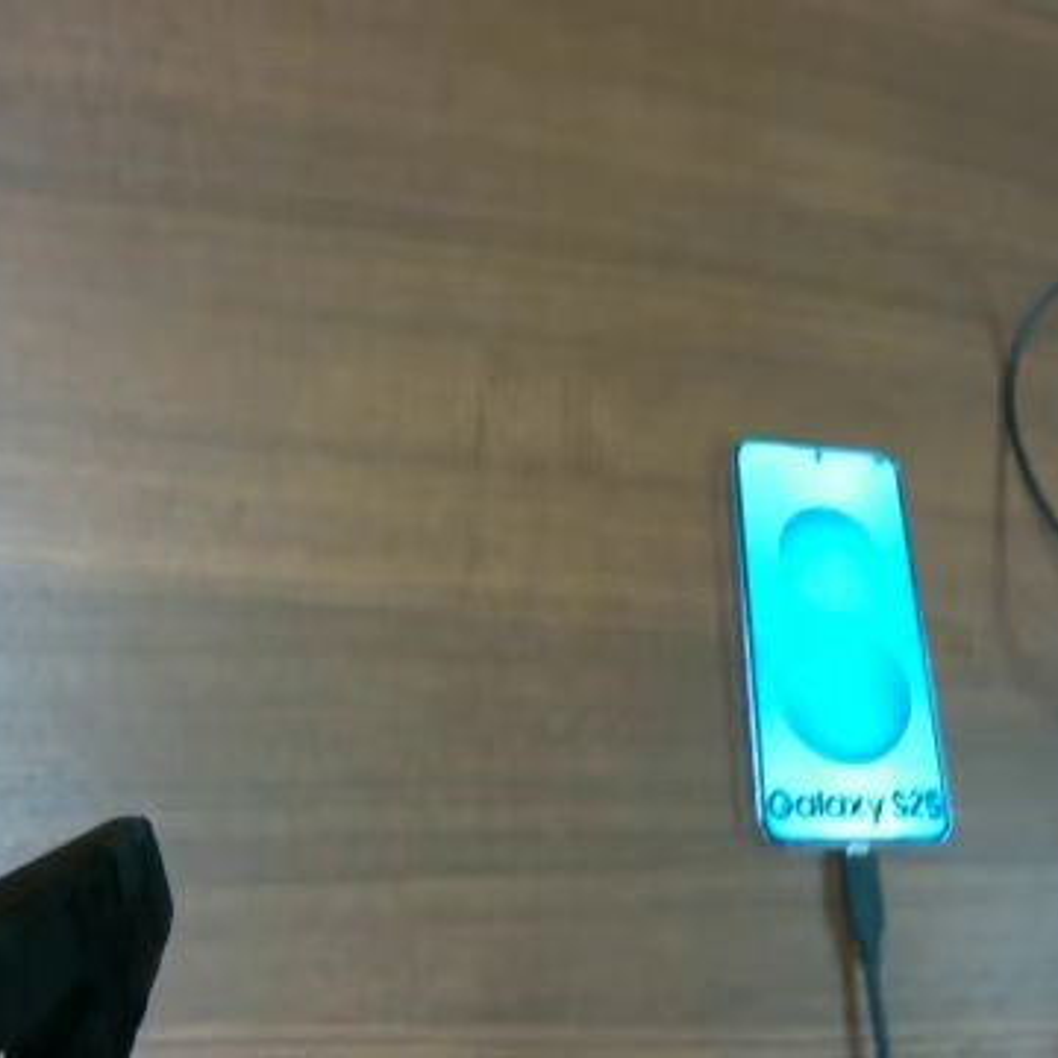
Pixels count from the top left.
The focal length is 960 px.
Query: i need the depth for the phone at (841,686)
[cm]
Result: The phone at (841,686) is at a depth of 33 cm.
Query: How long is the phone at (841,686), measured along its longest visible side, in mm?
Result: The true length of the phone at (841,686), not its pixel size, is 145 mm.
